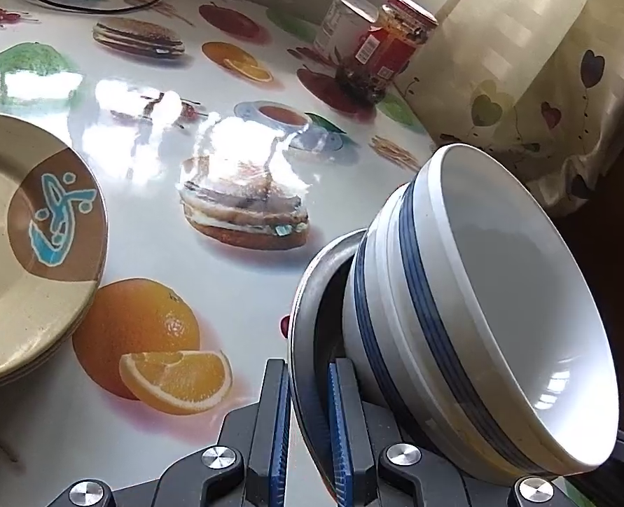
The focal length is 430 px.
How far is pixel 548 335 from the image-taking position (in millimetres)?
158

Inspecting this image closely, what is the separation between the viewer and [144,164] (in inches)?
10.21

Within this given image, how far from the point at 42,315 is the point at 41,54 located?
0.25 meters

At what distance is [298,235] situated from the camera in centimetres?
29.4

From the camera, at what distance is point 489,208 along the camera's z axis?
5.88 inches

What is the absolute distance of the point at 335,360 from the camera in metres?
0.12

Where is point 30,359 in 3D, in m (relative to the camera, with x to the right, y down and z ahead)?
(-0.103, 0.039, 0.131)

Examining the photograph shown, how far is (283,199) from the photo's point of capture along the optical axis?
30.8cm

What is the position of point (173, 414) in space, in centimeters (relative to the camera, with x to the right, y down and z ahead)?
(-6.3, 7.3, 17.8)

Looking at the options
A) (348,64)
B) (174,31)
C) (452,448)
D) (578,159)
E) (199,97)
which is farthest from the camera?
(578,159)

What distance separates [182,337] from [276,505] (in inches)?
5.71

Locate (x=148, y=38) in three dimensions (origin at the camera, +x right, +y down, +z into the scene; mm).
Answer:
(-155, -207, 356)

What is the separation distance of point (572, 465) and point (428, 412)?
0.141 feet

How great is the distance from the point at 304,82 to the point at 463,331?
1.387 feet

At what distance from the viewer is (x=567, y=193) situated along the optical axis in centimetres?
64.1

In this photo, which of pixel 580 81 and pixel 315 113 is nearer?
pixel 315 113

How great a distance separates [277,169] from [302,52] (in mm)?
268

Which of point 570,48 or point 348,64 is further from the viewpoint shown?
point 570,48

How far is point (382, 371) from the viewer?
10.5 cm

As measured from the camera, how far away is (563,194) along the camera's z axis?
25.19 inches

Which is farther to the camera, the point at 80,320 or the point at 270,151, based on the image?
the point at 270,151

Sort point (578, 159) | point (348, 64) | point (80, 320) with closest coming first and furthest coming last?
point (80, 320), point (348, 64), point (578, 159)

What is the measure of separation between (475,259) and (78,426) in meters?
0.17
